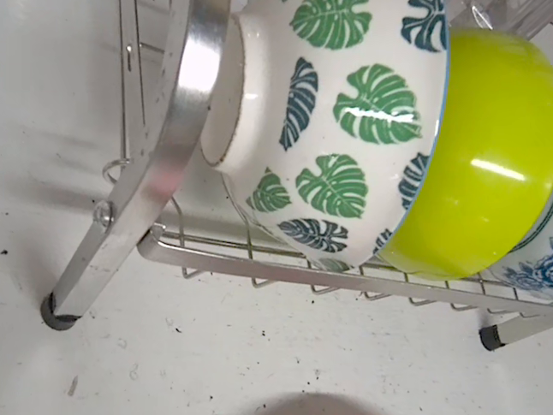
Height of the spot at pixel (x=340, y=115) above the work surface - 12.8 cm
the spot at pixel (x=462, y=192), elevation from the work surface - 11.6 cm
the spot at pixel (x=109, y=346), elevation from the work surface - 0.0 cm
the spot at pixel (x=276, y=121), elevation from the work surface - 11.1 cm
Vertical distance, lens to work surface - 23.8 cm
